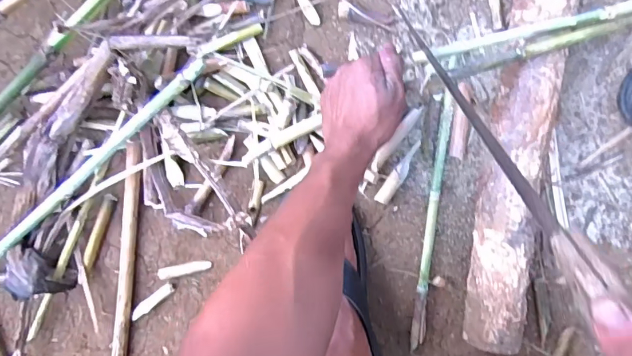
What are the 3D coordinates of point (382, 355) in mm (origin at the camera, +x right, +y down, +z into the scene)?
(79, 210, 535)

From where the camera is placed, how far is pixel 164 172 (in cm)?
57.6

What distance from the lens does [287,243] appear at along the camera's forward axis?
313 mm

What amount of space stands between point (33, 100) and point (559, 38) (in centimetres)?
63.3

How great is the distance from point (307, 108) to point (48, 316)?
1.486 ft

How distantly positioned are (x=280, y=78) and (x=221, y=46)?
8.4 cm

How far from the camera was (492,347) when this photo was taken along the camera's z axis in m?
0.462

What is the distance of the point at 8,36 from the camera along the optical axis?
625mm

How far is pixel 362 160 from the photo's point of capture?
0.401 meters

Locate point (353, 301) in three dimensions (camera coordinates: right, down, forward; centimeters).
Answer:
(4.0, 13.1, 47.9)

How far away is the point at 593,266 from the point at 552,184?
270mm

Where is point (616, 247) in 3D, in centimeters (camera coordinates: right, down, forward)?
(33.6, 7.8, 48.9)

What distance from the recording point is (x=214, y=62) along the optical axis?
0.529 m

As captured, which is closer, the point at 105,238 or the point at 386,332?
the point at 386,332

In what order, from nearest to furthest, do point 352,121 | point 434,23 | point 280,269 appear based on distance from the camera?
point 280,269
point 352,121
point 434,23

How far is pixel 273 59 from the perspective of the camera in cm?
55.2

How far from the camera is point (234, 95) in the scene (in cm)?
55.8

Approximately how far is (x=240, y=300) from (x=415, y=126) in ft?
1.043

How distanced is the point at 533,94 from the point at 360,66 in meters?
0.179

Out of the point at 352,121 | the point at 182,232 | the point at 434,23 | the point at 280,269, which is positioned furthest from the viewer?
the point at 182,232

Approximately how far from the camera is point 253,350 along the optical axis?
25.7 centimetres

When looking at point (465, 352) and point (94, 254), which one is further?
point (94, 254)
